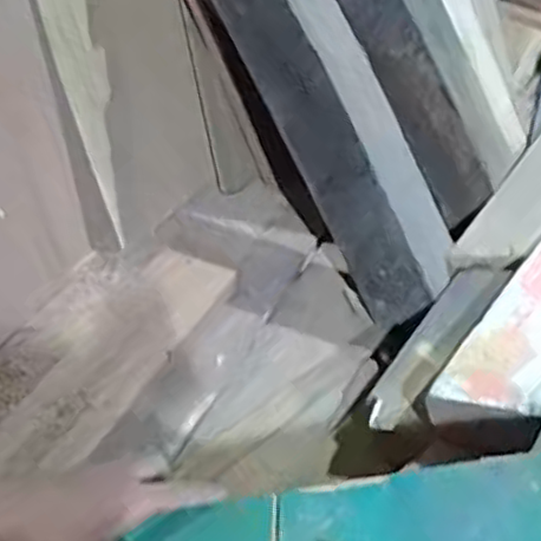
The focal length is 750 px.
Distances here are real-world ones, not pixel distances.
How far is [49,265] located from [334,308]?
17.43 inches

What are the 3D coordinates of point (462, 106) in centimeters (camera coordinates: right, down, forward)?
(25.1, -21.4, 97.2)

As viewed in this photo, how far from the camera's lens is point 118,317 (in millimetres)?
920

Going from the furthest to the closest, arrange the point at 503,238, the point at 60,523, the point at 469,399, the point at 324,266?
the point at 324,266 → the point at 503,238 → the point at 469,399 → the point at 60,523

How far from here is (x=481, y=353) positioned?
67.9cm

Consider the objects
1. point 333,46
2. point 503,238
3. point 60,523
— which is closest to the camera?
point 60,523

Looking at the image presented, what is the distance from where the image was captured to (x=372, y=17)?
0.931 metres

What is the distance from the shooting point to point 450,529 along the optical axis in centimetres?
44.5

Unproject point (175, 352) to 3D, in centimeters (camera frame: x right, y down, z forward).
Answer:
(-11.0, 9.4, 88.3)

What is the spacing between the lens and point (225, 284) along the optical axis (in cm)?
96.2

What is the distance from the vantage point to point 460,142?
0.972m

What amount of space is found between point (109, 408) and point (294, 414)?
0.690ft

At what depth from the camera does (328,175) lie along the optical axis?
0.916 metres

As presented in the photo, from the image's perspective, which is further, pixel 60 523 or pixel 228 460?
pixel 228 460

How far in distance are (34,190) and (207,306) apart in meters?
0.307

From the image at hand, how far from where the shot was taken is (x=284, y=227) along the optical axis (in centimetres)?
107.7

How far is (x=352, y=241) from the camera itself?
93.9cm

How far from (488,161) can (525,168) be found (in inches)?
2.70

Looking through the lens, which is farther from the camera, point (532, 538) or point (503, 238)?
point (503, 238)

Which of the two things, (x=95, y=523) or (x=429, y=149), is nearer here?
(x=95, y=523)

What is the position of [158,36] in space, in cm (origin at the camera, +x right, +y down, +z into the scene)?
(-15.0, -31.6, 99.6)

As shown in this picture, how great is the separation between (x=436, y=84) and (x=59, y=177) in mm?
522

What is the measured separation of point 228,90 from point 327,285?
29.9cm
